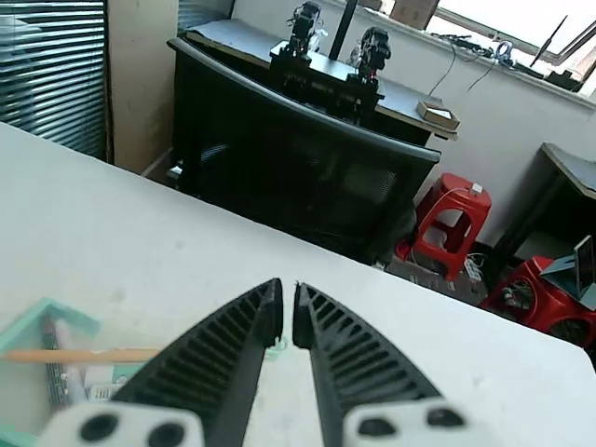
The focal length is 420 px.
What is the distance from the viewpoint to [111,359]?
38.8 cm

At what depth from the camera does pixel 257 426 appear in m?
0.382

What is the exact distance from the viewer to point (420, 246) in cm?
196.1

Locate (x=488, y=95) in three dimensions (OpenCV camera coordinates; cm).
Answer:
(82.1, -58.2, 191.2)

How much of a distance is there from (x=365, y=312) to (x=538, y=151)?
1833 mm

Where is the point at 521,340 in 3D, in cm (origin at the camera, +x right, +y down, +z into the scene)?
(31.7, 17.2, 62.3)

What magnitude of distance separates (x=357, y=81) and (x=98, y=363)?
3.386ft

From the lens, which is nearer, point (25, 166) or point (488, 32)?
point (25, 166)

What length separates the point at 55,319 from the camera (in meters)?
0.402

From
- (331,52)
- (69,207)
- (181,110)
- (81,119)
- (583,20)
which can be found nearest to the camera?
(69,207)

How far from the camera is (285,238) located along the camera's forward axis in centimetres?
63.7

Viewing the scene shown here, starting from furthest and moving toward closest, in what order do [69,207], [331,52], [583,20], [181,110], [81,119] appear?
[583,20], [331,52], [81,119], [181,110], [69,207]

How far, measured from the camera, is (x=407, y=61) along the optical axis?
1893 mm

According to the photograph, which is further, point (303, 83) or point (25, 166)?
point (303, 83)

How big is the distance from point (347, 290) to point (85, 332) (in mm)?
325

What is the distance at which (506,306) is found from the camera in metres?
1.708

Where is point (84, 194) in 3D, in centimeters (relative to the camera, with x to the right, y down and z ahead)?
(-30.1, -4.0, 57.0)

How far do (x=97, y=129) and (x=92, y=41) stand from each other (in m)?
0.246

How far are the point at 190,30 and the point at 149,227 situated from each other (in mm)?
1137

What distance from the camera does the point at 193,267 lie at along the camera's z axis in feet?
1.719

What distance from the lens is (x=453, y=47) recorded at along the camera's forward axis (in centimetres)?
183.3

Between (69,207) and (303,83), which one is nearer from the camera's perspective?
(69,207)

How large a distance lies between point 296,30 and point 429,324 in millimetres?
892
